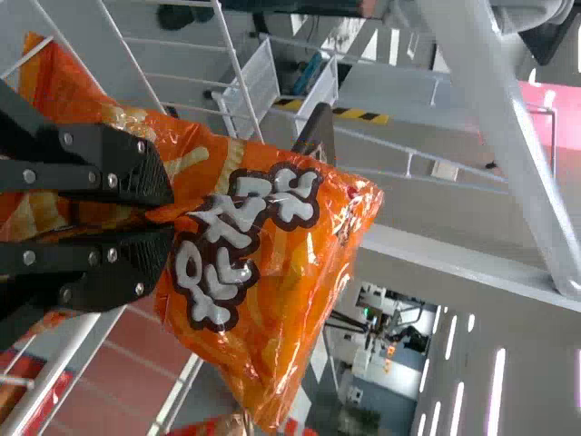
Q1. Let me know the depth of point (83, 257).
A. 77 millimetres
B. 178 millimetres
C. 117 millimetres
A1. C

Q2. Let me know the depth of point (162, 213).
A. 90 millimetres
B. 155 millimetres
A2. B

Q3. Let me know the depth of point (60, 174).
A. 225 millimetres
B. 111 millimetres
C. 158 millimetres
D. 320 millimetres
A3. B

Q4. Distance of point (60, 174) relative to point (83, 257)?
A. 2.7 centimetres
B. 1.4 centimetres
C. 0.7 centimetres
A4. A

